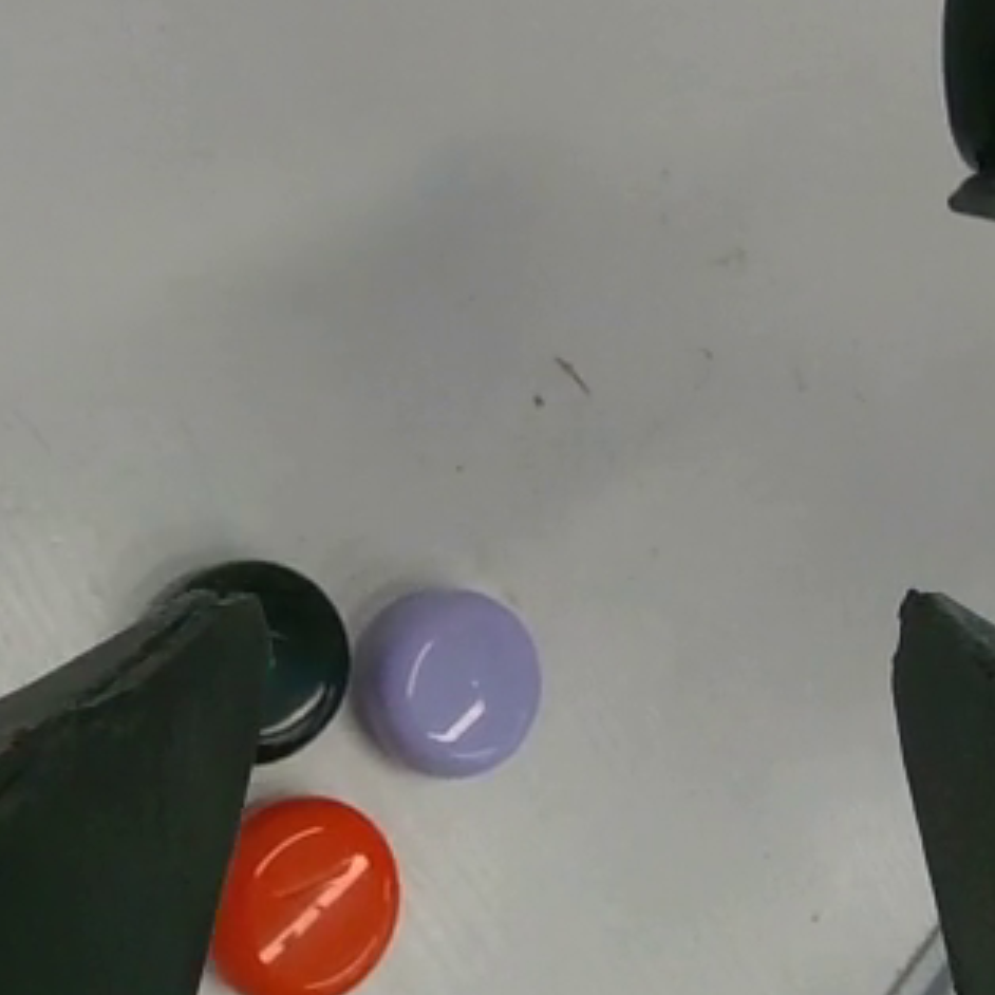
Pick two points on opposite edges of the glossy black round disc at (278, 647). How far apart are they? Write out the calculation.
Real size ≈ 4.5 cm
Endpoints: (238, 561), (318, 730)
Apparent size = √((318 − 238)² + (730 − 561)²) = 187 px
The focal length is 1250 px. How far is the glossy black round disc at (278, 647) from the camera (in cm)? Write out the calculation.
Depth = focal length × real size ÷ apparent size = 1250 × 4.5 ÷ 187 = 30.1 cm
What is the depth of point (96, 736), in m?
0.102
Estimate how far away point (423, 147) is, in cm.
36.9
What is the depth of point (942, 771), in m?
0.127
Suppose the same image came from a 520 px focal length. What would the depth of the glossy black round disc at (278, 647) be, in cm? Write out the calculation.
Depth = focal length × real size ÷ apparent size = 520 × 4.5 ÷ 187 = 12.5 cm
